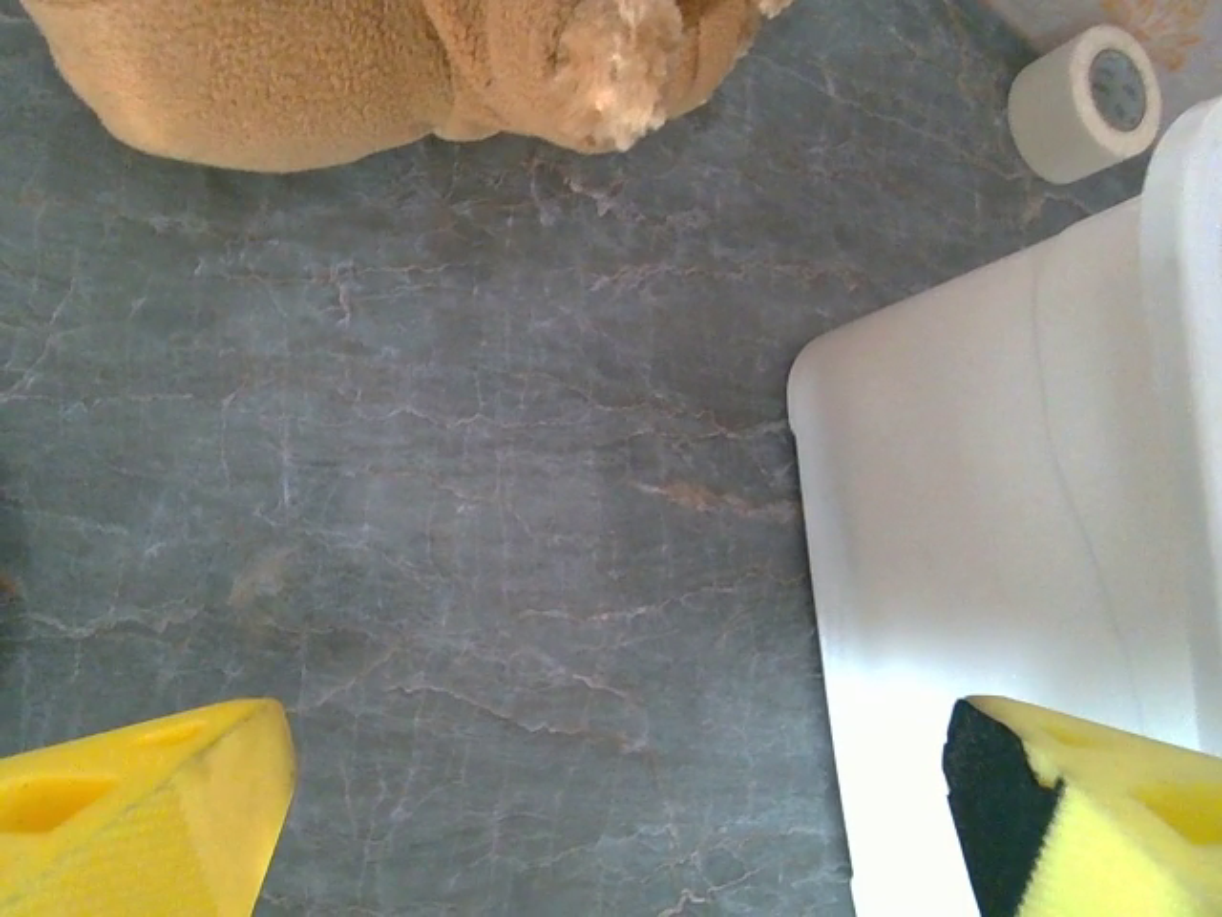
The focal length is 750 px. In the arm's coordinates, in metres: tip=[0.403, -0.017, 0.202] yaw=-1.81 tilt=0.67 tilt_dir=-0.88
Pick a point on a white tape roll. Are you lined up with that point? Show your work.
White tape roll: pixel (1085, 100)
Going straight down, the gripper lands at: (391, 595)
Error right in the image ≈ 0.322 m
Error up in the image ≈ 0.224 m
Image right, in the arm's axes = (cos(yaw), sin(yaw)) = (cos(-1.81), sin(-1.81)) = (-0.237, -0.972)
Image up, in the arm's axes = (-sin(yaw), cos(yaw)) = (0.972, -0.237)
Move = error right × image right + error up × image up = 0.322 × (-0.237, -0.972) + 0.224 × (0.972, -0.237) = (0.141, -0.366) m
Target = tip + move = (0.403, -0.017) + (0.141, -0.366) = (0.544, -0.383) m
Length of the move = √(0.141² + (-0.366)²) = 0.392 m
Lined up (within 0.02 m)? 0.392 ≥ 0.02, so no
